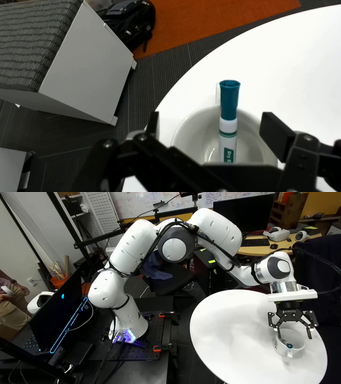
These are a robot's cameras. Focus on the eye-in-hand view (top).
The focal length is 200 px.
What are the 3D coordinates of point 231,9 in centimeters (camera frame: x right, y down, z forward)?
(38.2, -54.3, 123.7)

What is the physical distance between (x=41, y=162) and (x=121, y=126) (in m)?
0.582

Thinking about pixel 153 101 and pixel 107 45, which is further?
pixel 153 101

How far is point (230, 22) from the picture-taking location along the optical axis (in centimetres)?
120.1

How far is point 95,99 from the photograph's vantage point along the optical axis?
1.008m

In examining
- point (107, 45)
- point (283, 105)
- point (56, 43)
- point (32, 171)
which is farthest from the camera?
point (32, 171)

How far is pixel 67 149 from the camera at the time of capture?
1221mm

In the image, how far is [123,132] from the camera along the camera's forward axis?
3.718 ft

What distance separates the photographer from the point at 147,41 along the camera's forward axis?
137.0 cm

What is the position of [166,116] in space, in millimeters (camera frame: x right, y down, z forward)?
(-6, 33, 304)

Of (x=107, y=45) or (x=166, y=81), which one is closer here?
(x=107, y=45)

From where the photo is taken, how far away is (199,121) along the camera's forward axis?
20.1 cm

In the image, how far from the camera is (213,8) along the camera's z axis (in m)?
1.293

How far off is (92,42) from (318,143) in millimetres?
995

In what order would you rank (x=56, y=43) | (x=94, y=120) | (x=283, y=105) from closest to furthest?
(x=283, y=105) → (x=56, y=43) → (x=94, y=120)

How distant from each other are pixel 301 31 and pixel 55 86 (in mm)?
834

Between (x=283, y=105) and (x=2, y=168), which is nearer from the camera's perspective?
(x=283, y=105)

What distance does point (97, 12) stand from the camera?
5.548 ft

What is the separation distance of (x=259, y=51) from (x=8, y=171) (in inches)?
55.45

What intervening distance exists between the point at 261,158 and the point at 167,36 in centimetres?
123.3

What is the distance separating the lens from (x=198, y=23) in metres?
1.284

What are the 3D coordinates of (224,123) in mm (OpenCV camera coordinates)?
(51, 26, 185)

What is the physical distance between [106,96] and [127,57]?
29.1cm
